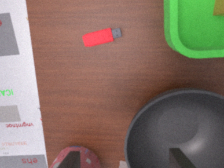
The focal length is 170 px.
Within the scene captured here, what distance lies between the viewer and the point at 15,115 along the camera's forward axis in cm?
29.8

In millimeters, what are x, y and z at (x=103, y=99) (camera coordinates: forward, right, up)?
(265, -12, -23)

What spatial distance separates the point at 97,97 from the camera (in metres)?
0.266

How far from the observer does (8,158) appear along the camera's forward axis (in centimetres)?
32.5

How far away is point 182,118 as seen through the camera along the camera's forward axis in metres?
0.251

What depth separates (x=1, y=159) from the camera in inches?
12.93

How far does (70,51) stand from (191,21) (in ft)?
0.550

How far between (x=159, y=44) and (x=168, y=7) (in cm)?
5.4

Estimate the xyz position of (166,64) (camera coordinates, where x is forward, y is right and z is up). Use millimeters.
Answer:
(236, 76, 27)

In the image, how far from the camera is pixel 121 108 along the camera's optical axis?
26.5 centimetres

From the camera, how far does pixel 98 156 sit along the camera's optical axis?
0.970 ft

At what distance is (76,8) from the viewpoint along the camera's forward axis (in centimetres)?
23.4

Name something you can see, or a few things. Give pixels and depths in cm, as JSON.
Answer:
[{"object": "bowl", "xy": [193, 131], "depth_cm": 25.4}, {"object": "USB stick", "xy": [101, 36], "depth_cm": 23.1}, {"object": "tray", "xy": [202, 19], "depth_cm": 21.0}]

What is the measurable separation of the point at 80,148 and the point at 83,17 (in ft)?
0.647
